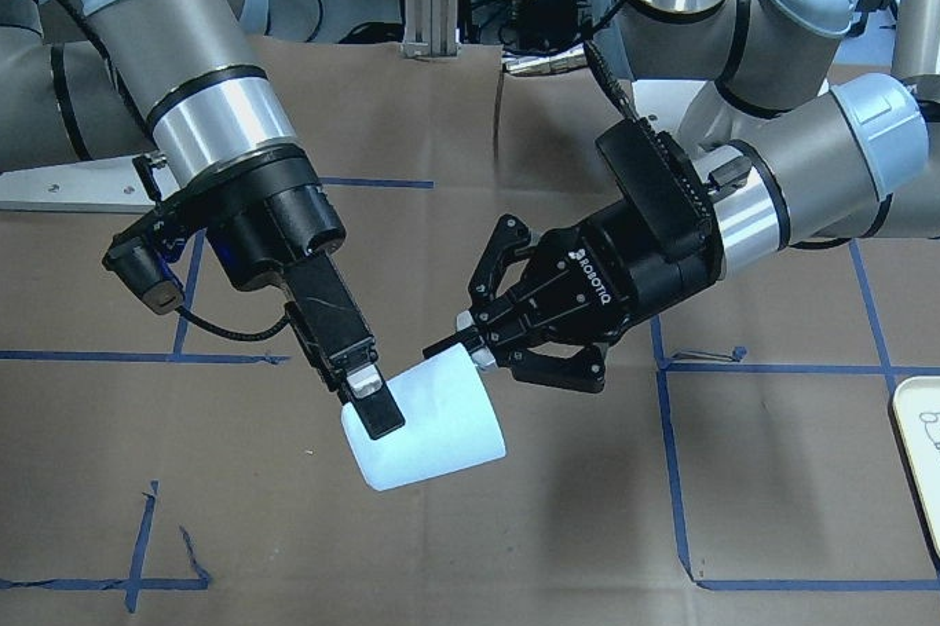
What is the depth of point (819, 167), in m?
0.57
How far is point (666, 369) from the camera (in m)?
0.98
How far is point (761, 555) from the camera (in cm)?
88.3
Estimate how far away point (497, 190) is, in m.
1.09
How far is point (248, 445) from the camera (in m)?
0.91
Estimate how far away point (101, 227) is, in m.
1.05
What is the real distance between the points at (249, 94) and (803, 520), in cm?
62.2
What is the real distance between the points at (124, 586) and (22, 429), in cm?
20.0
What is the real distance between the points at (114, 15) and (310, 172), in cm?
13.3
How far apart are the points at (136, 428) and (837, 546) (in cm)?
67.1
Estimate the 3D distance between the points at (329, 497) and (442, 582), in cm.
13.6
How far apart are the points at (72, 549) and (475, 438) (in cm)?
47.6
